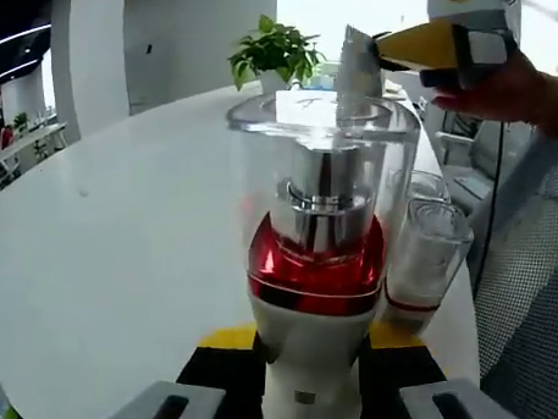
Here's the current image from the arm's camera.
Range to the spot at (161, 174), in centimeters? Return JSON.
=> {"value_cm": 42.4}
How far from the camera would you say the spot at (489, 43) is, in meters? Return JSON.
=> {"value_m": 0.084}
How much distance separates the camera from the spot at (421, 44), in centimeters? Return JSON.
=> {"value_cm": 8.6}
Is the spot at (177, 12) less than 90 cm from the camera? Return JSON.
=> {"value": false}
